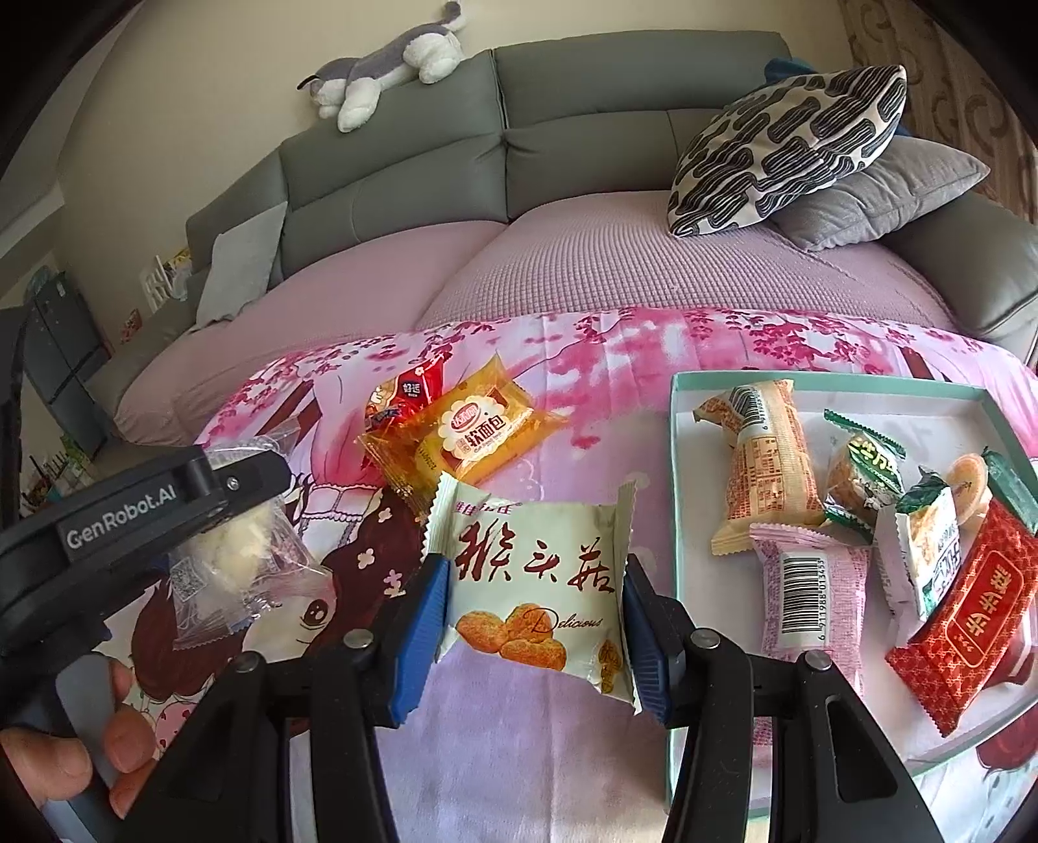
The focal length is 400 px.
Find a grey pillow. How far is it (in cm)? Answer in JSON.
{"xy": [243, 253], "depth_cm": 90.5}
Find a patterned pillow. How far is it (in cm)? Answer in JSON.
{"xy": [751, 183], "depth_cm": 32.7}
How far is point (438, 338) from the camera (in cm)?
37.8
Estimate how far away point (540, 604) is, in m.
0.10
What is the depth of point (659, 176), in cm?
65.2
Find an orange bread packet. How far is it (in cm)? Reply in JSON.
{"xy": [484, 423], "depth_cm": 22.3}
